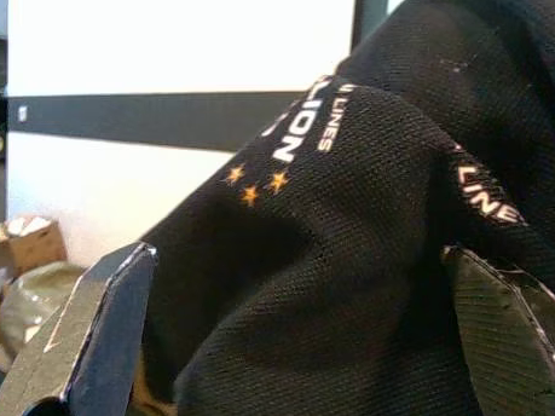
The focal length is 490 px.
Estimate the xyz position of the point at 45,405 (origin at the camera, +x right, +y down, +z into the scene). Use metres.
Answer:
(-0.031, 0.026, 0.064)

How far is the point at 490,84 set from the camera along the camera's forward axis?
4.48 inches

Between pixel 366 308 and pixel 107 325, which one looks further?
pixel 366 308

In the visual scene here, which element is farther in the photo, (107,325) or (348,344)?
(348,344)

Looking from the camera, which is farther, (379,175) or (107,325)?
(379,175)

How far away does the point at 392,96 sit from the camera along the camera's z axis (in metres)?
0.11

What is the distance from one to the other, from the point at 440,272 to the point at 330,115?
0.04m

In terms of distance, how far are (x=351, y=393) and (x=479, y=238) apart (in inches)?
1.71

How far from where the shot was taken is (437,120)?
0.12m

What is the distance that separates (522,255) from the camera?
0.342ft

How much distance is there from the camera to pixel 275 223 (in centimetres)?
11.4

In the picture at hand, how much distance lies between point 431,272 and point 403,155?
0.03 m

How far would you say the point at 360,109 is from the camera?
0.370ft

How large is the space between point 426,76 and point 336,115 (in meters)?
0.02

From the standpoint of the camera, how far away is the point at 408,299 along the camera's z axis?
109mm

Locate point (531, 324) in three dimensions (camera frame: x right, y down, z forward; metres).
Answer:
(0.041, 0.019, 0.081)

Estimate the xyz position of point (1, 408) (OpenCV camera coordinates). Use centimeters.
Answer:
(-3.8, 2.8, 6.7)

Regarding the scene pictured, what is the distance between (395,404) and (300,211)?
0.04 meters

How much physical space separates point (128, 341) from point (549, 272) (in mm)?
86

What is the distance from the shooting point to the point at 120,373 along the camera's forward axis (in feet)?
0.28

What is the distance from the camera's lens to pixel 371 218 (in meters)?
0.11
